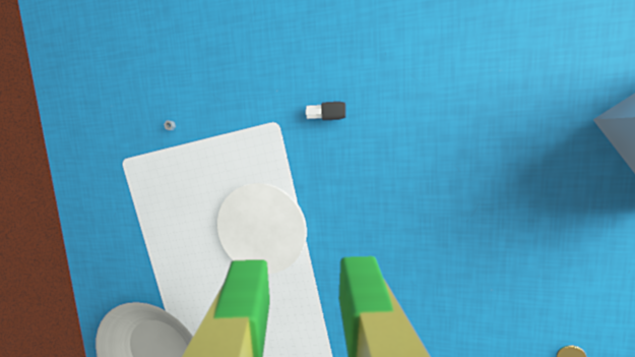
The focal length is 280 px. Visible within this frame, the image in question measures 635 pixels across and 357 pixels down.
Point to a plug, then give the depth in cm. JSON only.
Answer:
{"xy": [327, 111], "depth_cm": 27.0}

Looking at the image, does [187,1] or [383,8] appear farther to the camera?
[187,1]

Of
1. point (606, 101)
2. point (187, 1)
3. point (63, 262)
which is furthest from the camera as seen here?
point (63, 262)

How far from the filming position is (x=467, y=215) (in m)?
0.270

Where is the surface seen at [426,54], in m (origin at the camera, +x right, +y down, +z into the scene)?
(0.099, -0.113, 0.256)

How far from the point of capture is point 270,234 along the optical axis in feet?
1.021

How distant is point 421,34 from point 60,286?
2.086 metres

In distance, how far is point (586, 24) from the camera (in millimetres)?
229

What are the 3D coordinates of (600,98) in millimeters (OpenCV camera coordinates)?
(236, -67, 235)

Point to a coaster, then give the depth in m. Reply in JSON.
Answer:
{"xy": [262, 226], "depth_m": 0.312}

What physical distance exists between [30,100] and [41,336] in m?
1.325

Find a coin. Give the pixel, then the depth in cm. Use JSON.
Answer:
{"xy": [571, 353], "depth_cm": 26.9}

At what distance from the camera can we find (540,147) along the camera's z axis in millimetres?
249

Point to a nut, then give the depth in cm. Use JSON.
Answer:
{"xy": [168, 125], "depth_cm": 31.9}

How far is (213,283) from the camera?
0.342m

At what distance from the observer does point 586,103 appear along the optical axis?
0.237 m

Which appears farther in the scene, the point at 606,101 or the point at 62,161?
the point at 62,161

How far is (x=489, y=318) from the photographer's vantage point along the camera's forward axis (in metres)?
0.282

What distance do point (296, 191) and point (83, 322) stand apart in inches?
14.64

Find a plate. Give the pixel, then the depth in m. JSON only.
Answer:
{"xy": [141, 335], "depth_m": 0.373}

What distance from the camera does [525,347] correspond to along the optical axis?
0.279 m

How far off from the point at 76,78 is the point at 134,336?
1.095 ft
